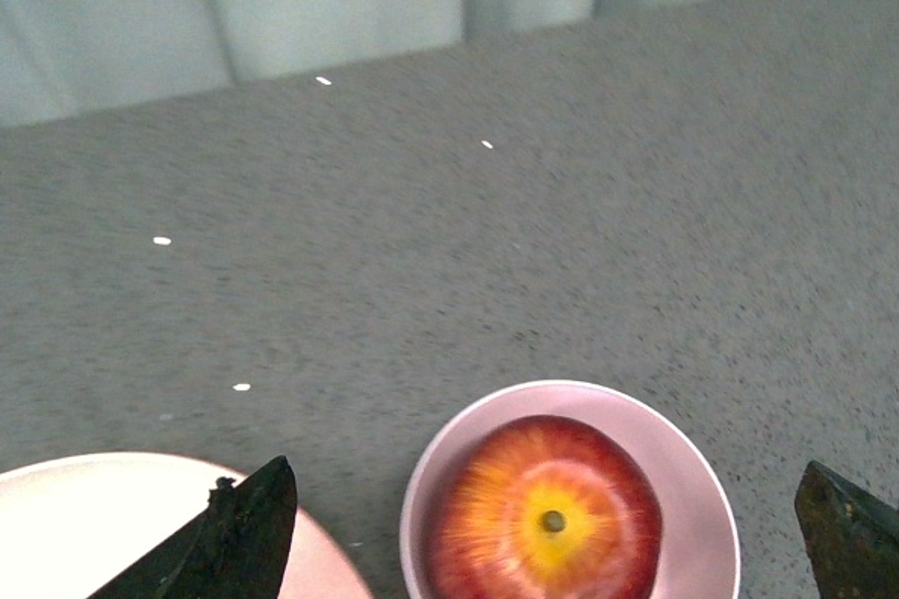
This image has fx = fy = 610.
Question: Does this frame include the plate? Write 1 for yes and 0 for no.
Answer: 1

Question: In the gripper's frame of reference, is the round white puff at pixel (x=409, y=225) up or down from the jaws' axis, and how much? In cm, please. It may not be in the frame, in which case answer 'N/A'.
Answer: N/A

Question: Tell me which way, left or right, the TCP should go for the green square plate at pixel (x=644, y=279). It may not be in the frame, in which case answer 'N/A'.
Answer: N/A

